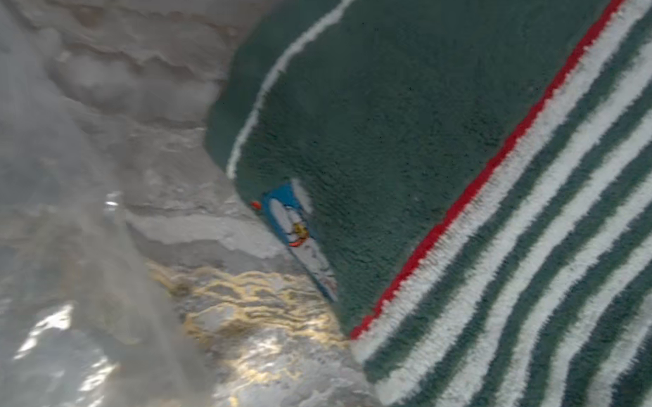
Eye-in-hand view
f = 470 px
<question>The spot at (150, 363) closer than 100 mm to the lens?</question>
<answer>no</answer>
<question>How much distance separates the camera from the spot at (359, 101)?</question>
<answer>Estimated at 16.1 cm.</answer>
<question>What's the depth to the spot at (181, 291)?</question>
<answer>It's 19.5 cm away.</answer>
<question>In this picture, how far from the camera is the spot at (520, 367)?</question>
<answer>Roughly 15.9 cm.</answer>
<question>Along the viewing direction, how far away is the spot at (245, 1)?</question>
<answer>Maybe 18.8 cm.</answer>
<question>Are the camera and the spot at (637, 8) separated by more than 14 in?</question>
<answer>no</answer>
